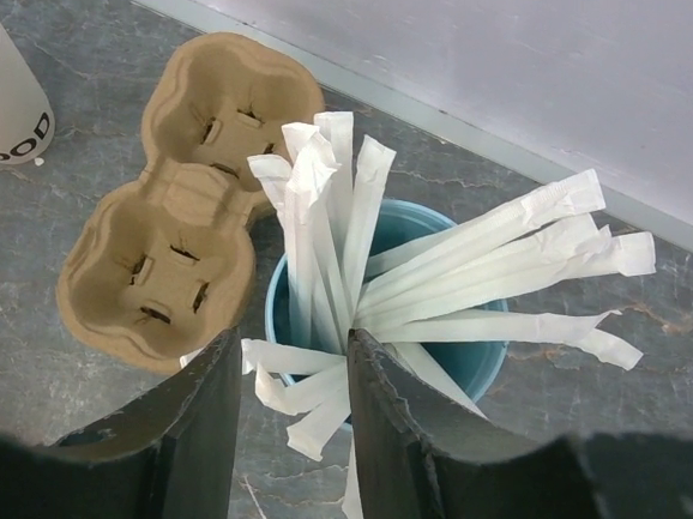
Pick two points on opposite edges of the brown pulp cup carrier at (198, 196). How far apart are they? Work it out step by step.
Actual size ≈ 21.2 cm
Endpoints: (119, 357), (272, 50)
Size in the image = √((272 - 119)² + (357 - 50)²) = 343 px
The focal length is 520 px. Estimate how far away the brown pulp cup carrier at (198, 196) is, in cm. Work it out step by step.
Depth = focal length × actual size / size in the image = 520 × 21.2 / 343 = 32.1 cm
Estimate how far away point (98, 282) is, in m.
0.318
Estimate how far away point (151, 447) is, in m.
0.066
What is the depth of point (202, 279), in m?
0.347
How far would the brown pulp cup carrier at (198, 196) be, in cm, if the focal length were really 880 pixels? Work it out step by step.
Depth = focal length × actual size / size in the image = 880 × 21.2 / 343 = 54.4 cm
